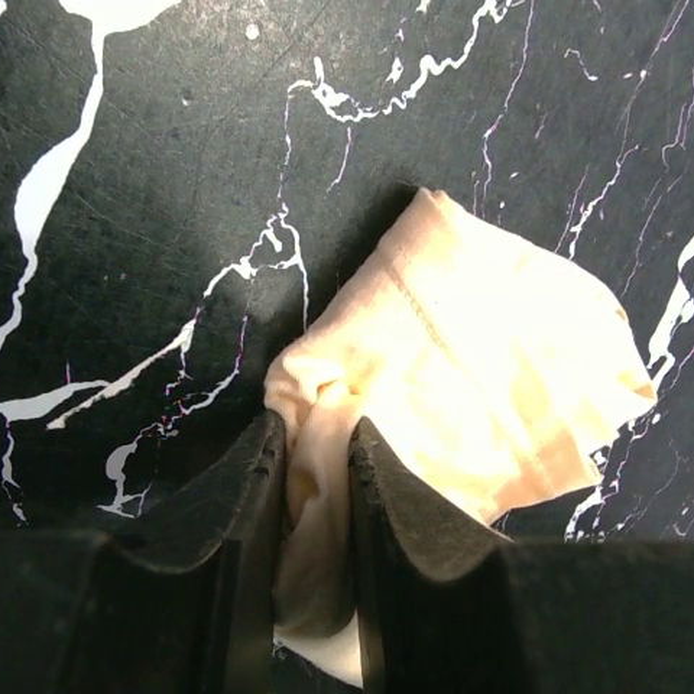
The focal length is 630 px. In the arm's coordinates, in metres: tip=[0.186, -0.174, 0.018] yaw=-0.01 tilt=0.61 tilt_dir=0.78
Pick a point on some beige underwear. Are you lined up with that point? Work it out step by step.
Beige underwear: pixel (474, 362)
Going straight down, the gripper lands at: (300, 412)
Offset right in the picture ≈ 0.035 m
Offset up in the picture ≈ 0.015 m
Picture right, in the arm's axes = (cos(yaw), sin(yaw)) = (cos(-0.01), sin(-0.01)) = (1.000, -0.010)
Picture up, in the arm's axes = (-sin(yaw), cos(yaw)) = (0.010, 1.000)
Move = offset right × picture right + offset up × picture up = 0.035 × (1.000, -0.010) + 0.015 × (0.010, 1.000) = (0.035, 0.015) m
Target = tip + move = (0.186, -0.174) + (0.035, 0.015) = (0.221, -0.159) m
Distance to move = √(0.035² + 0.015²) = 0.038 m
Lined up (within 0.02 m)? 0.038 ≥ 0.02, so no
